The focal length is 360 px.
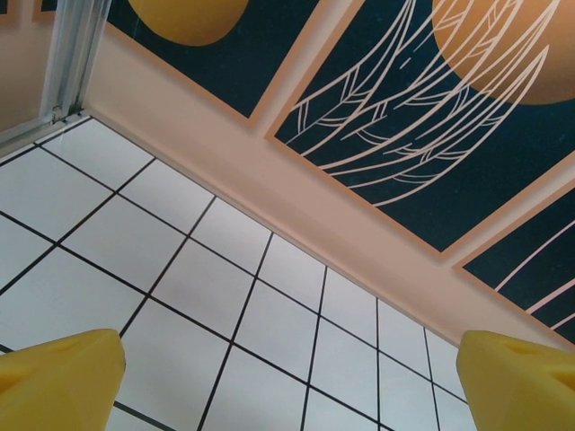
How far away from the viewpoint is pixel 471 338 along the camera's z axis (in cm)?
8.7

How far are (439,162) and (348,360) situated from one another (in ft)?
0.929

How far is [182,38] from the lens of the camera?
1.462 feet

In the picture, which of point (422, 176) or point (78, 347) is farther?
point (422, 176)

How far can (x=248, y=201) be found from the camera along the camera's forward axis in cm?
55.5

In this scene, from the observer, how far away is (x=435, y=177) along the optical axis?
47.9 centimetres

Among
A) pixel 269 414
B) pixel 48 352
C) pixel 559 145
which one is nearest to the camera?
pixel 48 352

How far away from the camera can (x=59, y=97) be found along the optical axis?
1.602 feet

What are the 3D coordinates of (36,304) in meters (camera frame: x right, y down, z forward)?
(-0.212, 0.074, 0.298)

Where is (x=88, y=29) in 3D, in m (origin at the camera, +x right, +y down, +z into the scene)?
(-0.251, -0.240, 0.447)

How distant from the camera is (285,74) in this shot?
44.4 cm

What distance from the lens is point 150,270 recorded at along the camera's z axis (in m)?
0.379

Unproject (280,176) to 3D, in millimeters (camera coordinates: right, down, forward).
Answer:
(-7, -60, 524)

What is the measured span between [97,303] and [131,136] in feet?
0.890

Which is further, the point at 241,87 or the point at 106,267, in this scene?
the point at 241,87

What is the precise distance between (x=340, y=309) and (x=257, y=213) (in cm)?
18.9

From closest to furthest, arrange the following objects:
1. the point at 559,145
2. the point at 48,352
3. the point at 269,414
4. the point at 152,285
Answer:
1. the point at 48,352
2. the point at 269,414
3. the point at 152,285
4. the point at 559,145

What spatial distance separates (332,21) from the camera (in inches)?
15.84

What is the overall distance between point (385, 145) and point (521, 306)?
0.357 m

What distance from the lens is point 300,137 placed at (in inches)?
19.15

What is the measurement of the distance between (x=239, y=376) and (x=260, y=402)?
3.3 cm

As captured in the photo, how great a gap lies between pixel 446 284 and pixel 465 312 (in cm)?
7.1

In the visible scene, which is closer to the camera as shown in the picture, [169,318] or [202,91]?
[169,318]
